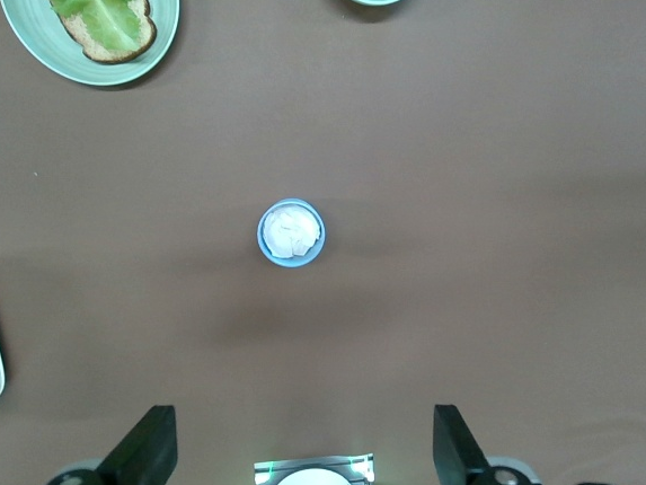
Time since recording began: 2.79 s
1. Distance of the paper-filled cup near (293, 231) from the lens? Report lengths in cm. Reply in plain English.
Roughly 54.7 cm from the viewpoint.
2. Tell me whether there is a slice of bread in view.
Yes, there is.
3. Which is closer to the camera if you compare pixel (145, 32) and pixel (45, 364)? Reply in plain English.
It looks like pixel (145, 32) is nearer.
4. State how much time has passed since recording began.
2.79 s
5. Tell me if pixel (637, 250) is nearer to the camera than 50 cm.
no
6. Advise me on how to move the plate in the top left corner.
Keep it level and lift it by the rim so the food on it doesn't slide off.
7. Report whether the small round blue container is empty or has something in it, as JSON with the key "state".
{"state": "has something in it"}
